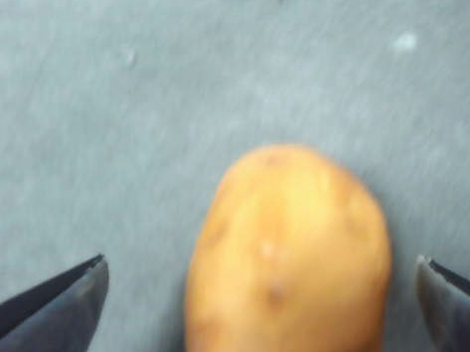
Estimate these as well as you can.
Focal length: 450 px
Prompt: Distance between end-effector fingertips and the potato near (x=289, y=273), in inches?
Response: 0.9 inches

